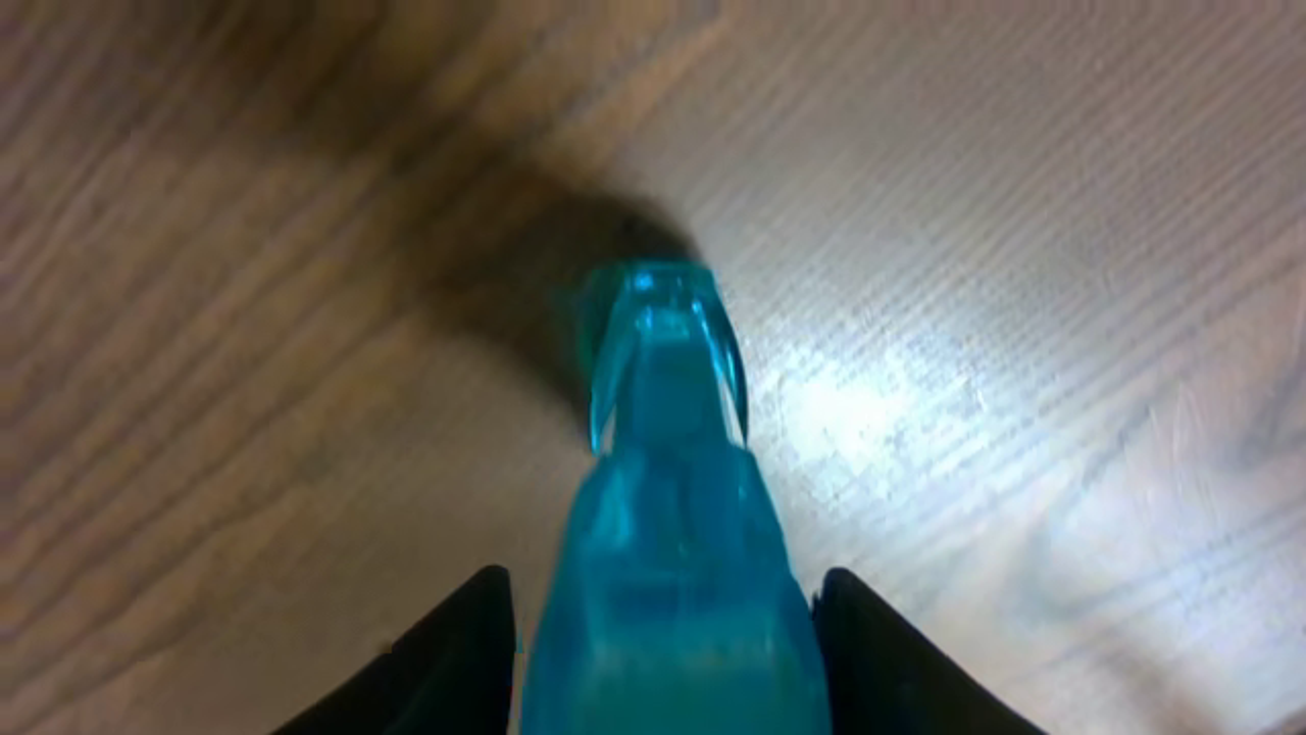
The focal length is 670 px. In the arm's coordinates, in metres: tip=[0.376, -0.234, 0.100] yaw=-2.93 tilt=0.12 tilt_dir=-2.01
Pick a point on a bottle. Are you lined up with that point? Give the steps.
Bottle: pixel (674, 652)
Going straight down, the gripper lands at: (628, 353)
Offset right in the picture ≈ 0.001 m
Offset up in the picture ≈ 0.010 m, after correcting for the viewing angle (in raw pixels, the point is below the landing spot)
Picture right, in the arm's axes = (cos(yaw), sin(yaw)) = (cos(-2.93), sin(-2.93)) = (-0.978, -0.210)
Picture up, in the arm's axes = (-sin(yaw), cos(yaw)) = (0.210, -0.978)
Move = offset right · picture right + offset up · picture up = 0.001 · (-0.978, -0.210) + 0.010 · (0.210, -0.978) = (0.001, -0.010) m
Target = tip + move = (0.376, -0.234) + (0.001, -0.010) = (0.377, -0.244) m
Distance to move = √(0.001² + (-0.010)²) = 0.010 m
Lined up (within 0.02 m)? 0.010 < 0.02, so yes
